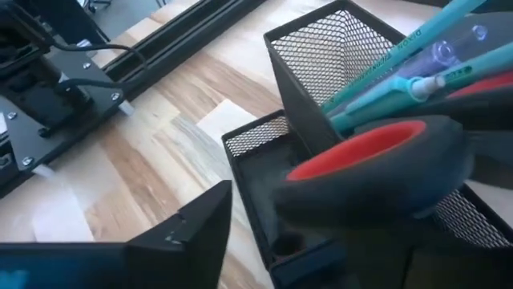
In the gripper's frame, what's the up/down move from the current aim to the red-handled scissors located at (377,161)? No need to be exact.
up: 33 millimeters
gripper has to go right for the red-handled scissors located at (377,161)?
yes
